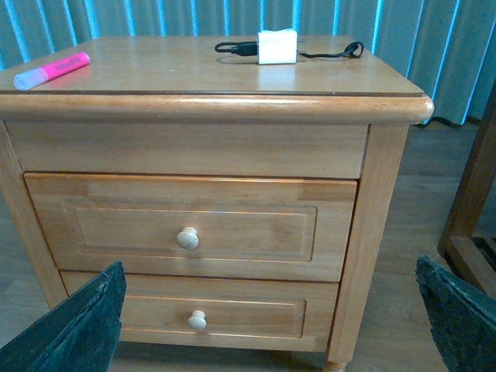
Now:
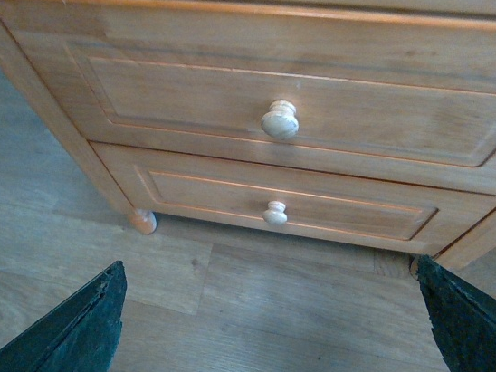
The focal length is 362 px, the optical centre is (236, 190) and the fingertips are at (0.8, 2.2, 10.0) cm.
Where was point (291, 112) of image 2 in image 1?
[194, 233]
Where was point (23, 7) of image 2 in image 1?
[43, 181]
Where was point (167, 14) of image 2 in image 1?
[124, 182]
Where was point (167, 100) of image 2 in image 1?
[120, 232]
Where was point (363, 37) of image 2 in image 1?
[221, 188]
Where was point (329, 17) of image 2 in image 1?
[204, 180]
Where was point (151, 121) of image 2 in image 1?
[109, 249]
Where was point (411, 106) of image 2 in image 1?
[257, 224]
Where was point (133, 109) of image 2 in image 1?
[97, 241]
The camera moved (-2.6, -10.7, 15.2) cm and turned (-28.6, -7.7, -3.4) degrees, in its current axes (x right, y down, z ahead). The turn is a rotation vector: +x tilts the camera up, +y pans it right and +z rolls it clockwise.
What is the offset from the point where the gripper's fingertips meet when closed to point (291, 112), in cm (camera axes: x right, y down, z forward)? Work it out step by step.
Match in image 1: (194, 233)
Lens distortion: small
With the camera's turn undone = (194, 233) rotated by (28.6, 7.7, 3.4) degrees = (246, 44)
Parallax in y = 44 − 112 = -68 px
Pixels from centre = 44 − 190 = -146 px
Depth = (focal length × move down − pixels from centre × move ahead) ÷ parallax = (362 × (-10.7) − (-146) × 15.2) ÷ (-68) = (-3873.4 − (-2219.2)) ÷ (-68) = -1654.2 ÷ (-68) = 24.3 cm
Right of the camera = (x − centre x) × depth ÷ focal length = (291 − 236) × 24.3 ÷ 362 = 3.7 cm
Down from the camera = (y − centre y) × depth ÷ focal length = (112 − 190) × 24.3 ÷ 362 = -5.2 cm
Offset = (right, down, depth) − fingertips = (3.7, -5.2, 24.3) − (0.8, 2.2, 10.0) = (2.9, -7.4, 14.3) cm
Between the fingers? no
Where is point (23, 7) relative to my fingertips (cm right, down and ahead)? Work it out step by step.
Match in image 1: (43, 181)
Lens distortion: small
With the camera's turn undone = (43, 181) rotated by (28.6, 7.7, 3.4) degrees = (85, -24)
Parallax in x = 85 − 23 = 62 px
Pixels from centre = 85 − 236 = -151 px
Depth = (focal length × move right − pixels from centre × move ahead) ÷ parallax = (362 × (-2.6) − (-151) × 15.2) ÷ 62 = (-941.2 − (-2295.2)) ÷ 62 = 1354 ÷ 62 = 21.8 cm
Right of the camera ≈ -13.0 cm
Down from the camera ≈ -11.1 cm
Offset = (right, down, depth) − fingertips = (-13.0, -11.1, 21.8) − (0.8, 2.2, 10.0) = (-13.8, -13.3, 11.8) cm
Between the fingers? no
